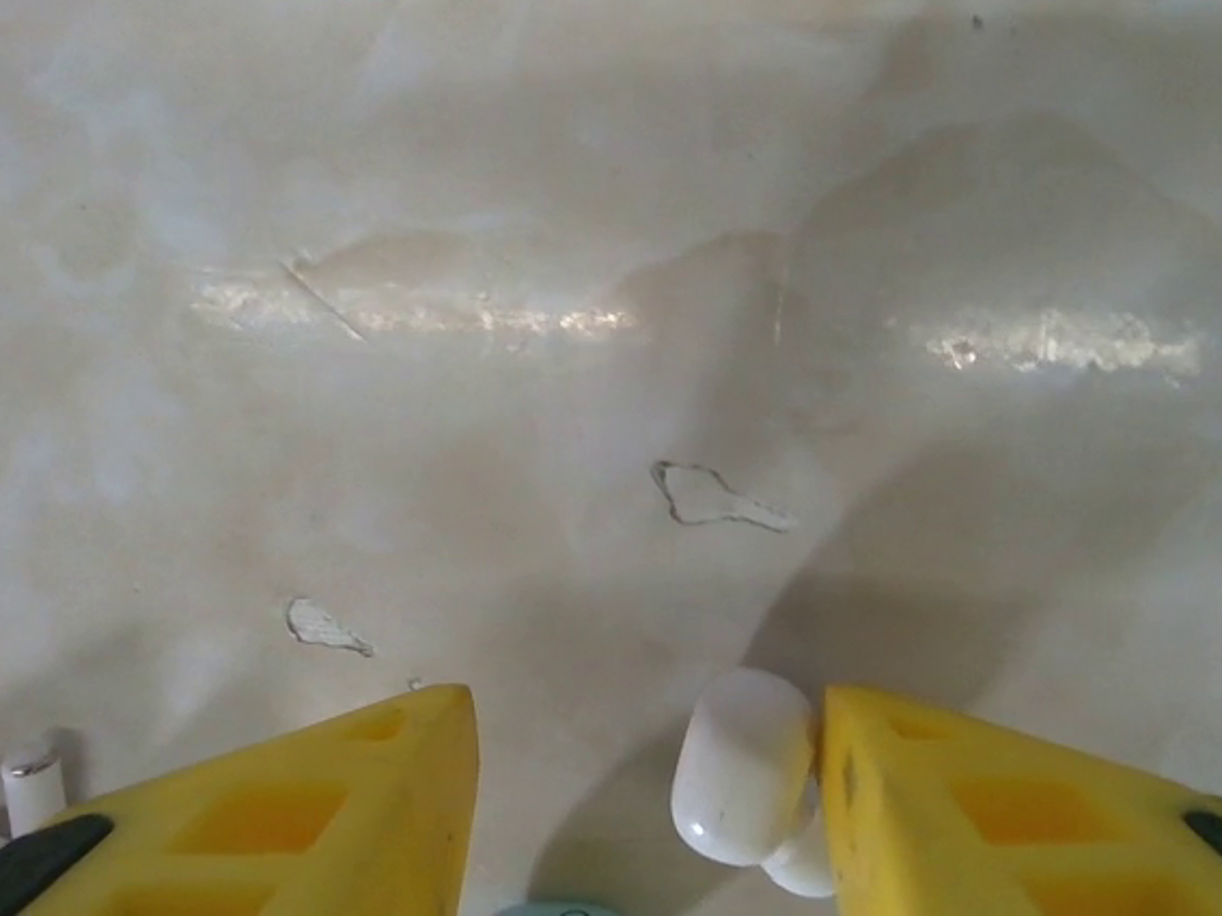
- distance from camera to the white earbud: 0.09 m
